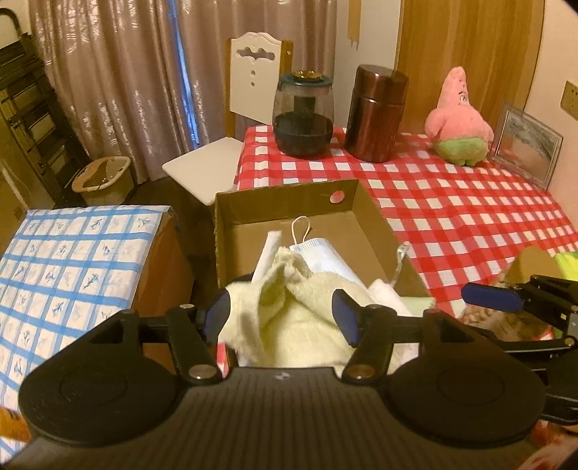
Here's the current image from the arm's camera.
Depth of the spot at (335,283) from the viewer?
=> about 23.5 centimeters
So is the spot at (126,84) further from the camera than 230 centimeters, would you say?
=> no
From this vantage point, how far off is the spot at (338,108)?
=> about 118.1 centimeters
